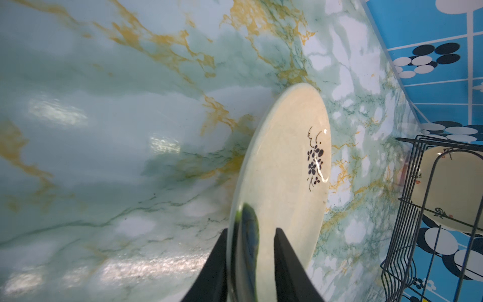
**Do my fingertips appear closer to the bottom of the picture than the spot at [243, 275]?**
No.

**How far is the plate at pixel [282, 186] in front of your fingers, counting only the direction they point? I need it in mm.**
46 mm ahead.

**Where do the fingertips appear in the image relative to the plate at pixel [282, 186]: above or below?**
In the image, the fingertips are below the plate at pixel [282, 186].

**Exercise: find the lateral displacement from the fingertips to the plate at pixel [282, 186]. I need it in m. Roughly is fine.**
0.03 m to the right, approximately.

